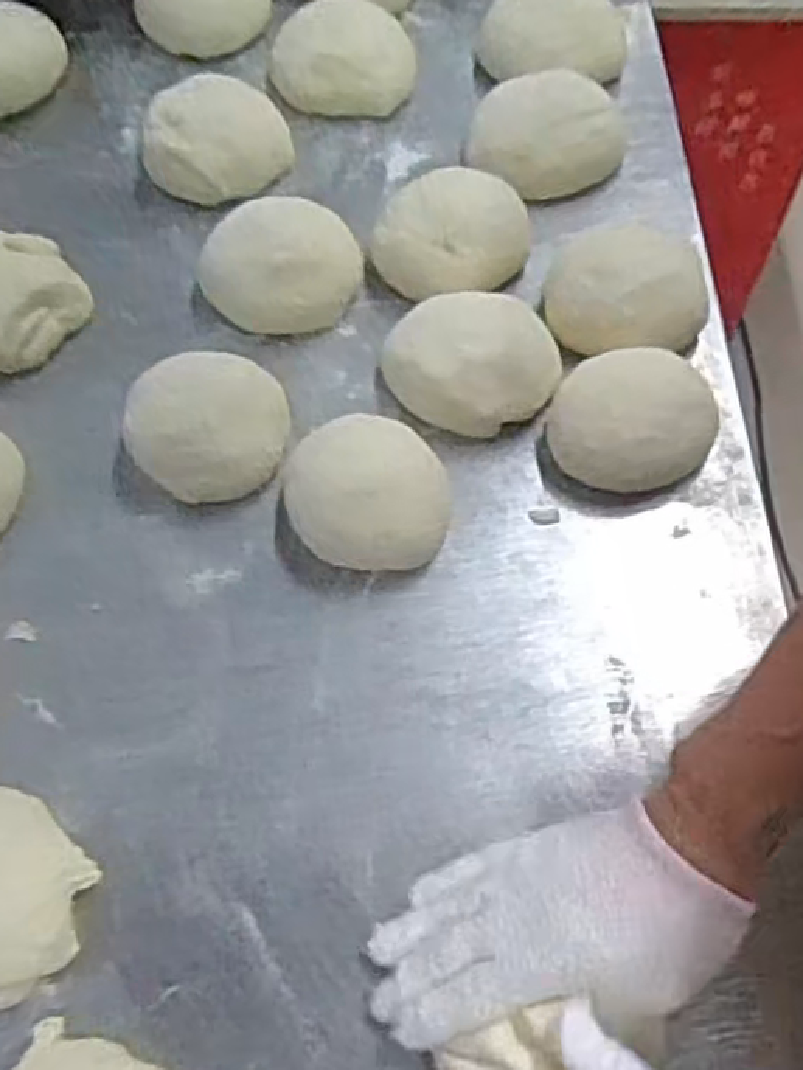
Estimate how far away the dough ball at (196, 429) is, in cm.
58.8
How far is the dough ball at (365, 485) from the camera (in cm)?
57.7
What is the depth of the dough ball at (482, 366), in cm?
61.9
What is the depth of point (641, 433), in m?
0.567
